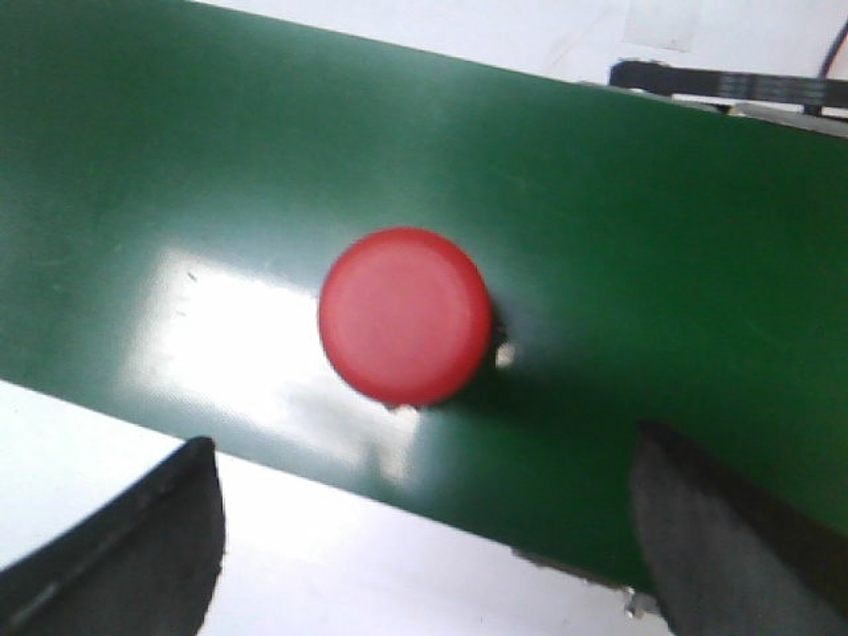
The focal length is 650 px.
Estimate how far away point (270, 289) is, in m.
0.219
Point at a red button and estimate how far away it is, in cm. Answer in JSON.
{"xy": [404, 310], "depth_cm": 12.7}
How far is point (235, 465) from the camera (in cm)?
28.5
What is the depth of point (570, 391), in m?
0.205
